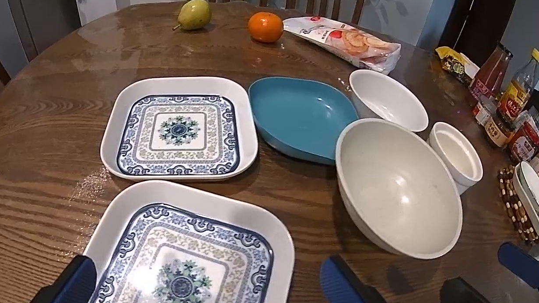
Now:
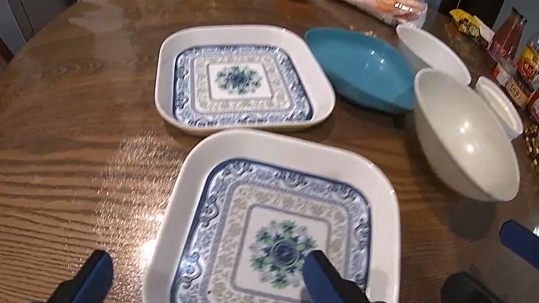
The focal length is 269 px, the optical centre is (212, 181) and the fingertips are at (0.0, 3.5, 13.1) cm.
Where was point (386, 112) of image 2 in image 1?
[318, 163]
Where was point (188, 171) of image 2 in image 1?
[113, 211]
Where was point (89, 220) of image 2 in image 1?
[43, 240]
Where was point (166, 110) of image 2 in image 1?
[109, 156]
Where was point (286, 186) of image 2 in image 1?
[195, 231]
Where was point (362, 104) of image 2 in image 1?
[292, 156]
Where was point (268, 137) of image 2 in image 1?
[183, 188]
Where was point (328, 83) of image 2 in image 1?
[257, 137]
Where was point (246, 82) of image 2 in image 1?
[185, 133]
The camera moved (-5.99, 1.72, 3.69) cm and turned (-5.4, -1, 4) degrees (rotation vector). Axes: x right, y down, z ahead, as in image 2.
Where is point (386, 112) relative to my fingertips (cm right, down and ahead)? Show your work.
Match in image 1: (318, 163)
Lens distortion: too large to triangulate
Estimated depth ≈ 21.2 cm
Right of the camera ≈ 16.7 cm
Down from the camera ≈ -6.7 cm
From the fingertips = (right, down, depth) - fingertips = (16.7, -6.7, 21.2) - (0.0, 3.5, 13.1) = (16.7, -10.2, 8.1) cm
Between the fingers? no
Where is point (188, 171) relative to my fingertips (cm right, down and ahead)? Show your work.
Match in image 1: (113, 211)
Lens distortion: too large to triangulate
Estimated depth ≈ 17.8 cm
Right of the camera = (x - centre x) × depth / focal length = (188 - 212) × 17.8 / 269 = -1.6 cm
Down from the camera = (y - centre y) × depth / focal length = (171 - 181) × 17.8 / 269 = -0.7 cm
From the fingertips = (right, down, depth) - fingertips = (-1.6, -0.7, 17.8) - (0.0, 3.5, 13.1) = (-1.6, -4.2, 4.7) cm
Between the fingers? no
